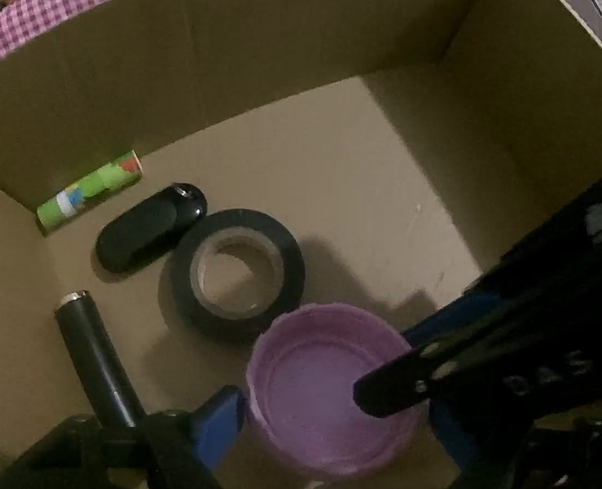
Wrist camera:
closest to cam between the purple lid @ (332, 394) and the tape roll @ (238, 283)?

purple lid

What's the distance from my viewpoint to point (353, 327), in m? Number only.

0.151

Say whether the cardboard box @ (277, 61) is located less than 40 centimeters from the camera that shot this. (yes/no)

yes

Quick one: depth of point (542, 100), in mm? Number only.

215

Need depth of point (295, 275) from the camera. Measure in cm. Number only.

19.8

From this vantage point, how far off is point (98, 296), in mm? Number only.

198

